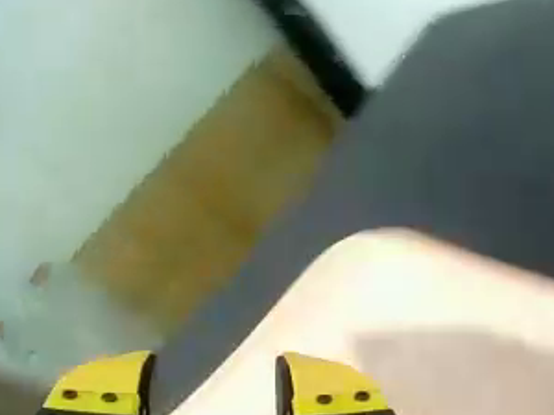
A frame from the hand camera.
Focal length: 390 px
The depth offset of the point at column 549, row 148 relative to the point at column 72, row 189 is -12.0 inches.
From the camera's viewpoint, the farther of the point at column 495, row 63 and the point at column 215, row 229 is the point at column 215, row 229.
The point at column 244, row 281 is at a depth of 13.4 inches.
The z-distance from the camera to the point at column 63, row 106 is 18.7 inches.
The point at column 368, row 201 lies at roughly 12.2 inches from the camera.
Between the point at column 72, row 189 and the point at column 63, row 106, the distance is 4.9 inches.
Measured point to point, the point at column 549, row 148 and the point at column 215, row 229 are 20.8 inches apart.
